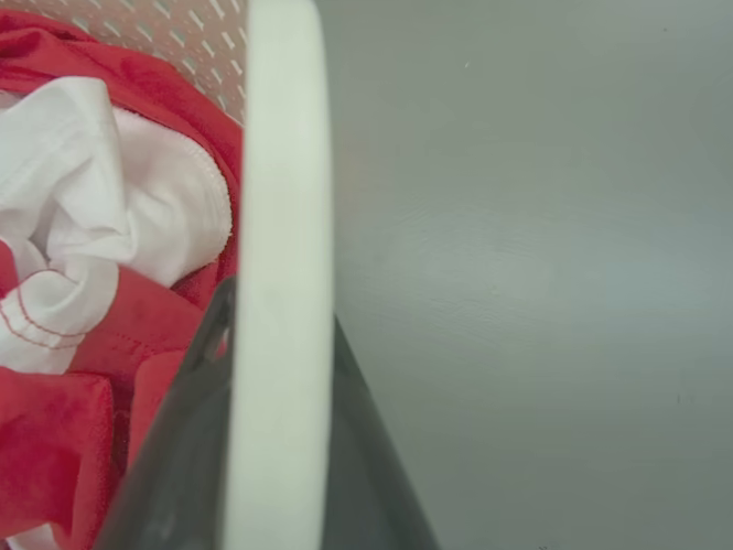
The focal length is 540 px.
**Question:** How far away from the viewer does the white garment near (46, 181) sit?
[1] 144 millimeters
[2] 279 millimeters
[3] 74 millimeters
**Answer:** 1

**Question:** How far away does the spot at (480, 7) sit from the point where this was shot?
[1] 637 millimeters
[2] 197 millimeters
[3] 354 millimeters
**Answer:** 3

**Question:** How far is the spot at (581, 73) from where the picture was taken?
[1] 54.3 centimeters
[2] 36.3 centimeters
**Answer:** 2

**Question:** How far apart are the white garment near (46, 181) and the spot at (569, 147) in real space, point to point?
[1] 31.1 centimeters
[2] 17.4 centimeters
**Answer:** 1

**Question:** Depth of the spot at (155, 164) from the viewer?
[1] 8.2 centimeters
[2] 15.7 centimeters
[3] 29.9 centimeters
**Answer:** 2

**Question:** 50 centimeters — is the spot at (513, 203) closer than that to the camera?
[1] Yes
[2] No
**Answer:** 1

